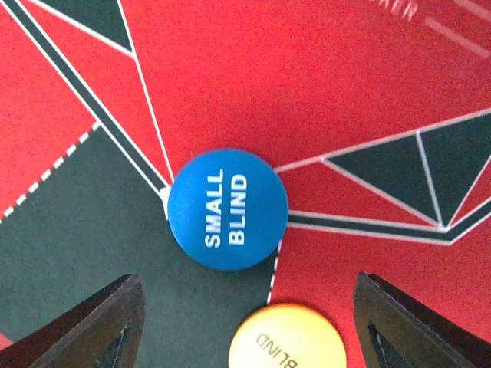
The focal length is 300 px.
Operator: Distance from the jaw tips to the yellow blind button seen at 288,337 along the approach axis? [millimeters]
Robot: ~12 mm.
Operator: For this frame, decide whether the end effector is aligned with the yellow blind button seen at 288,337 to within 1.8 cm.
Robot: Nope.
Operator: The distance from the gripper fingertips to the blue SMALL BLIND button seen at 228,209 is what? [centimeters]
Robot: ~3.5 cm.
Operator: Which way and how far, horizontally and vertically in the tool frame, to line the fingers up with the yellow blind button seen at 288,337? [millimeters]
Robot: Right: 16 mm and down: 37 mm.
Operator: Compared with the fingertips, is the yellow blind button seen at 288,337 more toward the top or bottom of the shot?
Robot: Bottom.
